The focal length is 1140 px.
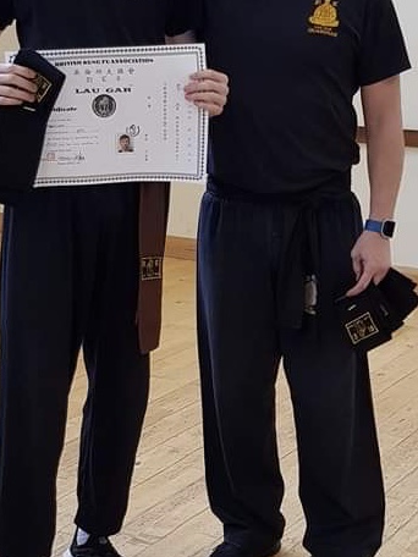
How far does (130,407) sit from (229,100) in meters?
0.64

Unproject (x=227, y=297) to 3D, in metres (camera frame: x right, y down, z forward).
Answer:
(0.04, 0.04, 2.33)

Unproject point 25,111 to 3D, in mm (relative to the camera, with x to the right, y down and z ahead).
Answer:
(-332, -301, 2036)

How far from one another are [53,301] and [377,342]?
25.4 inches

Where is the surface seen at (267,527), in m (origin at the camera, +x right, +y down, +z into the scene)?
(0.13, 0.54, 2.54)

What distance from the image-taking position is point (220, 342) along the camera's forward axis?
2368mm

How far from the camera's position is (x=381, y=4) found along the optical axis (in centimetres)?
217

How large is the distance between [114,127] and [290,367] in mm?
632

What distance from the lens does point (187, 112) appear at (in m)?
2.12

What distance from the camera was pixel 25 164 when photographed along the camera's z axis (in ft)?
6.69

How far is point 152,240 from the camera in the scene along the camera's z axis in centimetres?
217

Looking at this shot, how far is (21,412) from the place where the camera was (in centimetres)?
216

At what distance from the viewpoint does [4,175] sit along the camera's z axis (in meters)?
2.04

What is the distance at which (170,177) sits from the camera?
215 centimetres

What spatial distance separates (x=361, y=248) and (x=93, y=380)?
60 cm

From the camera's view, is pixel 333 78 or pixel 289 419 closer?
pixel 333 78

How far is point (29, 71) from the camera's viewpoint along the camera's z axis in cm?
200

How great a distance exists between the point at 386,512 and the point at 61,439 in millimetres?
983

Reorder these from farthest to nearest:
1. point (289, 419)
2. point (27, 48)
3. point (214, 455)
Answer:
point (289, 419) > point (214, 455) > point (27, 48)

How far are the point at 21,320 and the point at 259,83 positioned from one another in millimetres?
640

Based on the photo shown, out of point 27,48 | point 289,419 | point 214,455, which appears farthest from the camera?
point 289,419

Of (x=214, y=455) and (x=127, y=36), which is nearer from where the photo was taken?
(x=127, y=36)
